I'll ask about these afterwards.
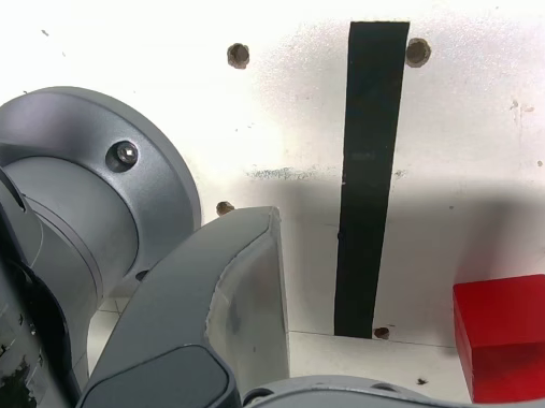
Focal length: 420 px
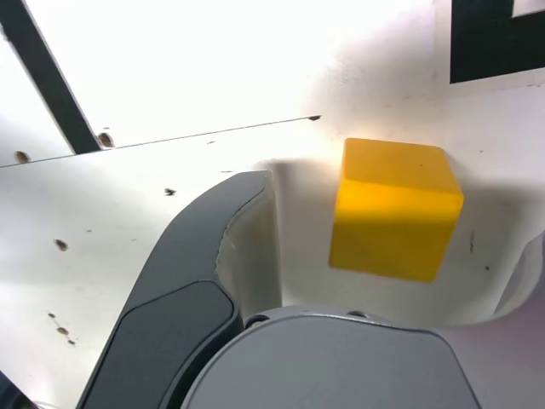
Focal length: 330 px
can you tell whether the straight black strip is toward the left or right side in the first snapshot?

Right.

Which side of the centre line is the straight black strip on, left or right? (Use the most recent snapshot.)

Left.

